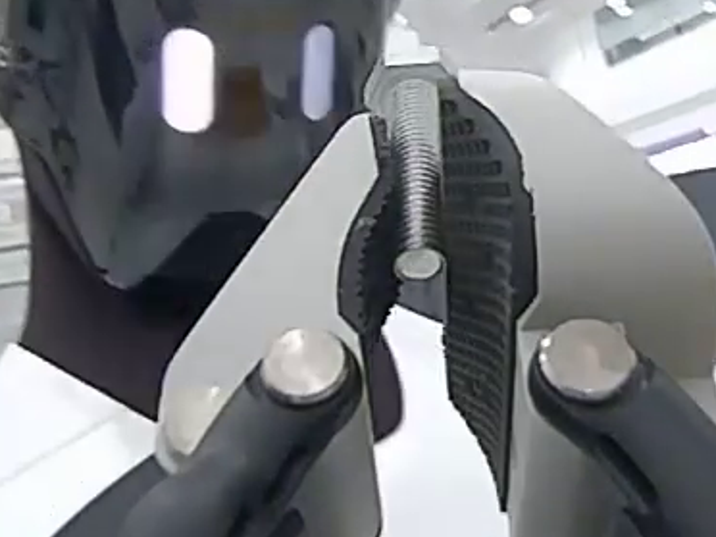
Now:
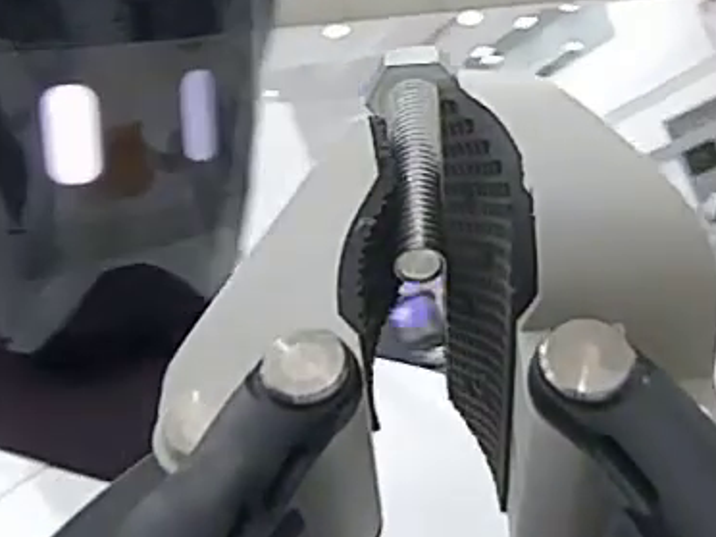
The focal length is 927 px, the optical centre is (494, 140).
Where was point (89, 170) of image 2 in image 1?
[200, 119]
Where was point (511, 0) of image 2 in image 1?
out of view
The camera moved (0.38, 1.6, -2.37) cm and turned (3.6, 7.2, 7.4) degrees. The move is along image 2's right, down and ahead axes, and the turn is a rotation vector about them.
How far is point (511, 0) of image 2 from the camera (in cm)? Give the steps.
In image 1: out of view, so can't triangulate
Depth ≈ 665.8 cm
